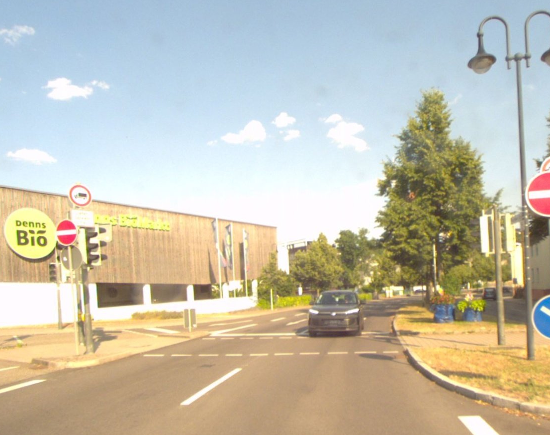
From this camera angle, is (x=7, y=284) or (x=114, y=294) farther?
(x=114, y=294)

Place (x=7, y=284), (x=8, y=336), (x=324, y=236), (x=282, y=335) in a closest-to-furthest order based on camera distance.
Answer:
(x=282, y=335), (x=8, y=336), (x=7, y=284), (x=324, y=236)

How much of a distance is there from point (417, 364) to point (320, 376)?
6.69 ft

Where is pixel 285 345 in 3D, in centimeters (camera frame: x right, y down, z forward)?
(39, 403, 1390)

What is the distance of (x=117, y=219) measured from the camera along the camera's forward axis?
114 feet

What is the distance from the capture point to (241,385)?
8084mm

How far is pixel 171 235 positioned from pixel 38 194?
10.5 m

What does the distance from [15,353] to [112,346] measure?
266 centimetres

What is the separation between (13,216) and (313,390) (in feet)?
87.3

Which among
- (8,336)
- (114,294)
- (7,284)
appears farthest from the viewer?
(114,294)

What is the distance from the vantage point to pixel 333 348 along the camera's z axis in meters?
12.7

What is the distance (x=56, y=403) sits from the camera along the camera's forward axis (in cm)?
740

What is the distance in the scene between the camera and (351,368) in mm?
9287

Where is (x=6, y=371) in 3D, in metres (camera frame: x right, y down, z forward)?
(-6.27, 3.69, 11.20)

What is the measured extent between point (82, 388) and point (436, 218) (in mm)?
19549

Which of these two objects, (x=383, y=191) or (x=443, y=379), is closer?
(x=443, y=379)

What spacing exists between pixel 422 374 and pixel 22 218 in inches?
1085

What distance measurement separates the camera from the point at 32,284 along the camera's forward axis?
2918cm

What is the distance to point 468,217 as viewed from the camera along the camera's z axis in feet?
67.7

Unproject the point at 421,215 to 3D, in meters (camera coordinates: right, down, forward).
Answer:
(7.12, -0.11, 21.29)

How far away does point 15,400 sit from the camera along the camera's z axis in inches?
307

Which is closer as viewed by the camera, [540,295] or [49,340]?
[49,340]

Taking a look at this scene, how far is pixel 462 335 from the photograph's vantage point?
1408 cm
